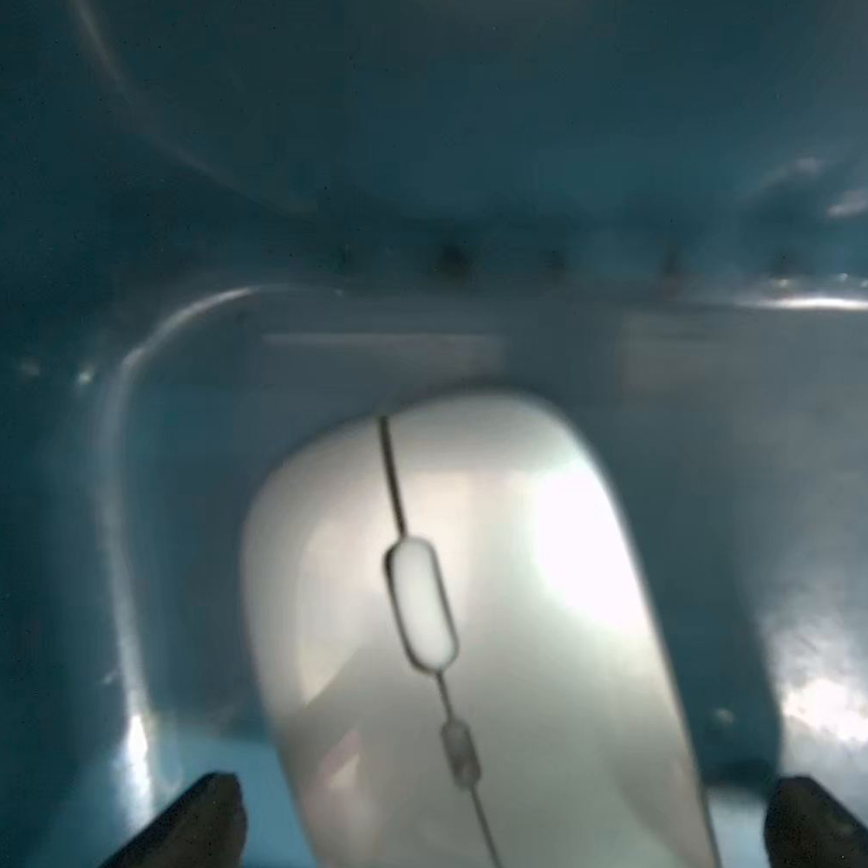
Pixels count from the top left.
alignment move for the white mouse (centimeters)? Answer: 1.5 cm left and 3.6 cm up
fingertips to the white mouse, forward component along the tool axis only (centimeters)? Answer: 0.8 cm
